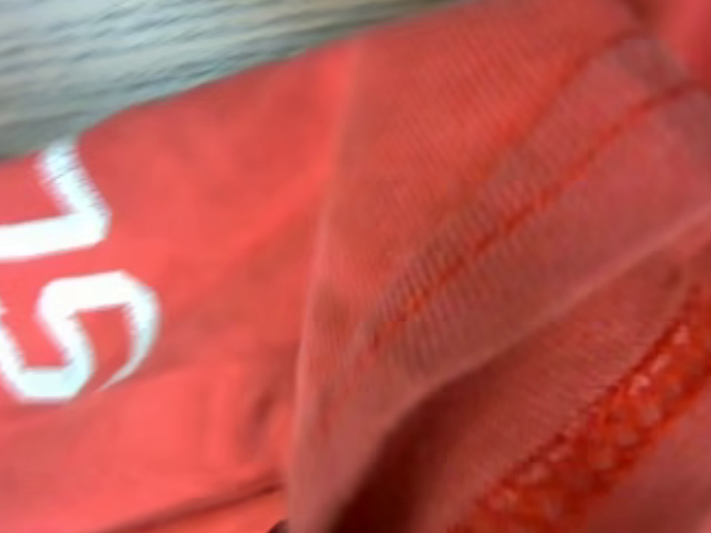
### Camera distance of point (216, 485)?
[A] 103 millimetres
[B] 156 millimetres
B

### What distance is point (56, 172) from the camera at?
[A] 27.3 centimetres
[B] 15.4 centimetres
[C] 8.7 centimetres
B

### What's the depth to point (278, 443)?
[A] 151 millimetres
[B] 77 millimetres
A

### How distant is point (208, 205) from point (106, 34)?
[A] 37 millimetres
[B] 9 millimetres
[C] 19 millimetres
A

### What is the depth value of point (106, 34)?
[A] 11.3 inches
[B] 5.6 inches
B

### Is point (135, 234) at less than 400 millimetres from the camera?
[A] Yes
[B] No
A

